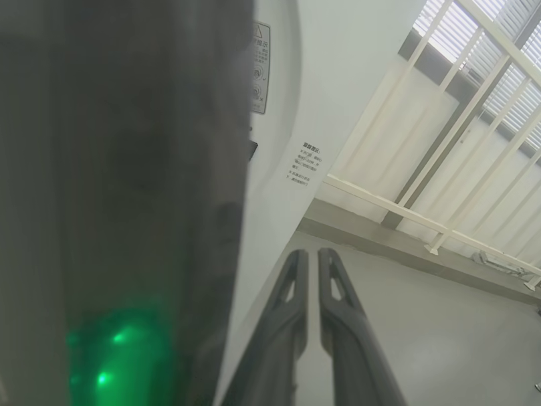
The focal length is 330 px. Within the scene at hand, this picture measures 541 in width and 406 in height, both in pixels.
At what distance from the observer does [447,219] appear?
1684 mm

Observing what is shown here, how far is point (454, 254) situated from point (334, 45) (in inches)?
74.75

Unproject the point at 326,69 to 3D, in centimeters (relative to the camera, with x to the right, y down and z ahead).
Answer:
(5.6, -13.2, 32.8)

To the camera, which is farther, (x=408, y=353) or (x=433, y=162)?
(x=433, y=162)

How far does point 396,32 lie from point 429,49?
115.4 centimetres

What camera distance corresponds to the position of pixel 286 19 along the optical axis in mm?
308

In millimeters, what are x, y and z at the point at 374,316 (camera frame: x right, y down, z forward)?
(351, 388, 1058)

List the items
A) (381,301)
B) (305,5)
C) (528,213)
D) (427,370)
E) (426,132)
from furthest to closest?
(528,213), (426,132), (381,301), (427,370), (305,5)

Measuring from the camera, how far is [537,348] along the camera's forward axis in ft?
4.671

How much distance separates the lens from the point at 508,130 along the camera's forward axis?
1462mm

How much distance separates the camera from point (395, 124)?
1407 millimetres

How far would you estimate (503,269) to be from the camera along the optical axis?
193.8 centimetres

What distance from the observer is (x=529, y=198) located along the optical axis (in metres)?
1.693

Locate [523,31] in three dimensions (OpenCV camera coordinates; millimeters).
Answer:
(1104, -766, 1305)

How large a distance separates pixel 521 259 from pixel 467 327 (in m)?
1.051

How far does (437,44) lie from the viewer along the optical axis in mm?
1241

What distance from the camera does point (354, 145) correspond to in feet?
4.609

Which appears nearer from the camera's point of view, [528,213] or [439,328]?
[439,328]

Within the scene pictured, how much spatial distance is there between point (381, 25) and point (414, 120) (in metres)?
1.234

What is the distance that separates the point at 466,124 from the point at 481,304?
3.153 feet

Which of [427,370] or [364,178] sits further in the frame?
[364,178]

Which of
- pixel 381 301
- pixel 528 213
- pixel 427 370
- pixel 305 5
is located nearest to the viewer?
pixel 305 5

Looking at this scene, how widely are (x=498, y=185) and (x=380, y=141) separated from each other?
2.530ft
